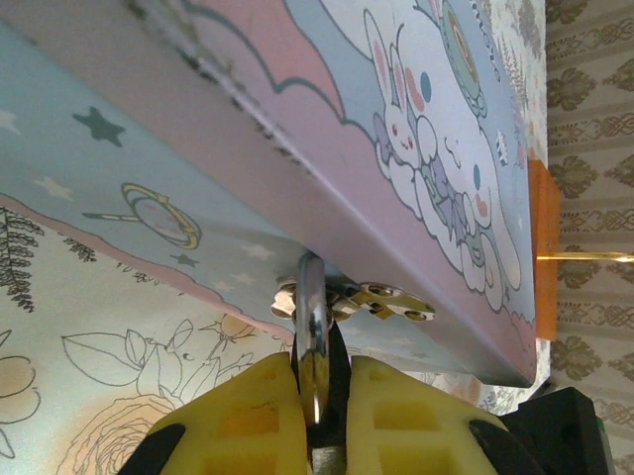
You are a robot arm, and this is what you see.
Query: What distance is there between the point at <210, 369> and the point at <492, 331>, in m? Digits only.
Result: 0.097
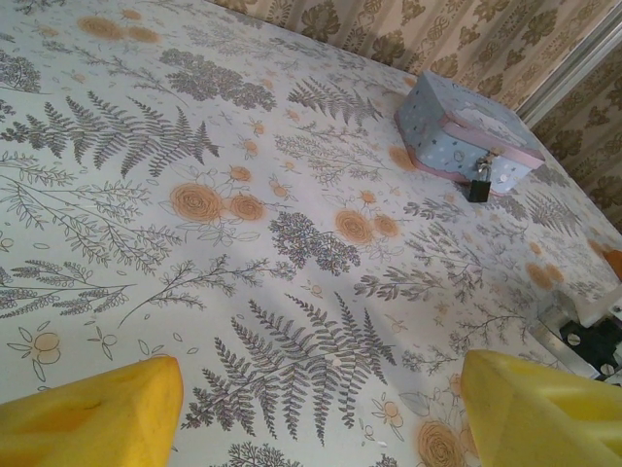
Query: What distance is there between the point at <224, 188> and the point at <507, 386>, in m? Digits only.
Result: 0.282
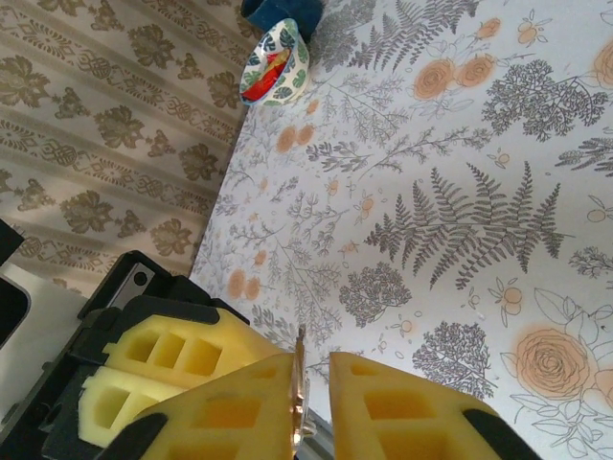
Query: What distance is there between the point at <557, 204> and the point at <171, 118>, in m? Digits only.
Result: 0.577
